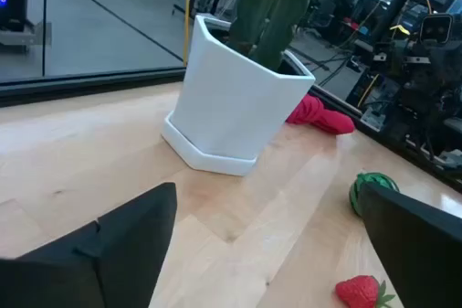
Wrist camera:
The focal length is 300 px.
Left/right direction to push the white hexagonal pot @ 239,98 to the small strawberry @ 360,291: right.
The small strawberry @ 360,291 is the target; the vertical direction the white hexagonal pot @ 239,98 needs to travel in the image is down.
